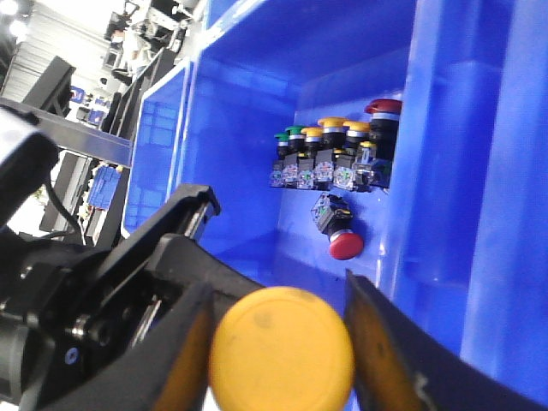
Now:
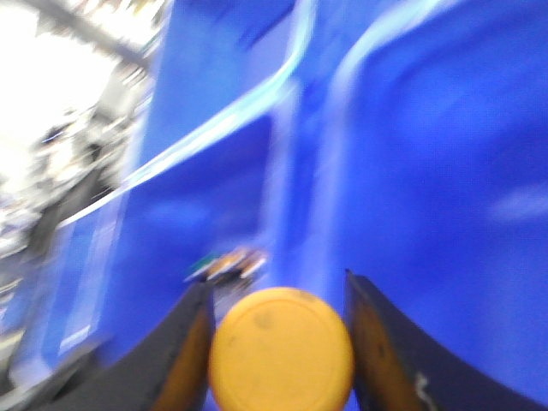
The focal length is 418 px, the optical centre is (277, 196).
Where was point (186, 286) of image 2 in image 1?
[272, 158]
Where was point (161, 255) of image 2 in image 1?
[245, 123]
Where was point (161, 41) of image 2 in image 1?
out of view
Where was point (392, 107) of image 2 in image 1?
out of view
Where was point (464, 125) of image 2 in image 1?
out of view
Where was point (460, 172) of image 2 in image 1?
out of view
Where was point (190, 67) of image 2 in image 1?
out of view
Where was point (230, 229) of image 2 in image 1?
[323, 91]
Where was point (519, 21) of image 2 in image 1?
out of view
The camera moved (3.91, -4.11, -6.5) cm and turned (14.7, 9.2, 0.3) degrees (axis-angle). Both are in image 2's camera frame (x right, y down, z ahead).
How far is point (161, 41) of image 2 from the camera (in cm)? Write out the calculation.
Same point in image 1: out of view, so can't triangulate
Estimated depth: about 66.4 cm
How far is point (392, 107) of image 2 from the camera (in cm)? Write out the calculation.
Same point in image 1: out of view, so can't triangulate
Estimated depth: about 24.3 cm
